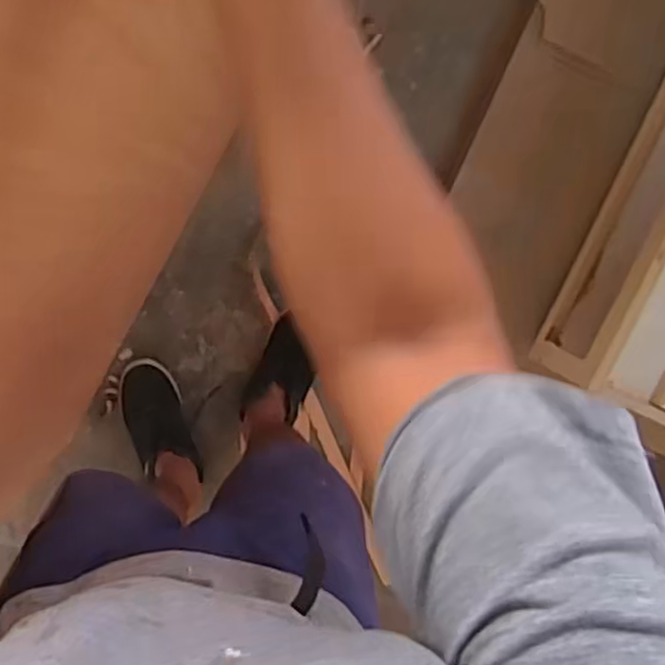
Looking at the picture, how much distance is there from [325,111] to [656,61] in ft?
3.742

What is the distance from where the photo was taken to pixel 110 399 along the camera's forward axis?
131.2cm

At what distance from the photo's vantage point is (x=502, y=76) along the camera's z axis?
125.4 centimetres

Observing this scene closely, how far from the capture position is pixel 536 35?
1.202 metres

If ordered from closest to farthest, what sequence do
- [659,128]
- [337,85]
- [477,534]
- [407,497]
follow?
[477,534] < [407,497] < [337,85] < [659,128]

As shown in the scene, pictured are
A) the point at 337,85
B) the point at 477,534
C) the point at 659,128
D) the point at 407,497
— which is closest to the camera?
the point at 477,534

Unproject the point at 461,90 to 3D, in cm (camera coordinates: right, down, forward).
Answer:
(23.2, -43.2, 129.1)

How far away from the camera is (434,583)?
0.263m

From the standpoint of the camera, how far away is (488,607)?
23.8 centimetres

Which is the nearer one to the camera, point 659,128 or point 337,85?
point 337,85

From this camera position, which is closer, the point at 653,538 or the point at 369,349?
the point at 653,538

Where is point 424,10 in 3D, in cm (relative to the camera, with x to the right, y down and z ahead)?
(15.8, -54.9, 123.6)

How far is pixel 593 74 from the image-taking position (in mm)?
1205

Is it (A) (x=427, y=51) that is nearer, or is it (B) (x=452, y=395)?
(B) (x=452, y=395)

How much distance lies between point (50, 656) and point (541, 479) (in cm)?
24.3

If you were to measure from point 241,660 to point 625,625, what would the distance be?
198 millimetres

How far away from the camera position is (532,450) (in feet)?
0.870

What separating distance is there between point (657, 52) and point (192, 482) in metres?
1.105

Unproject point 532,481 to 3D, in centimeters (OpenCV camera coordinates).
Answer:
(7.2, 5.4, 25.8)

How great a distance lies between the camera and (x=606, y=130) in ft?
4.074

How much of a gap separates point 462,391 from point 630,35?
1.220 m

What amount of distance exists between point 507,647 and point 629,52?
50.52 inches

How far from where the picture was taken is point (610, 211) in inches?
48.04
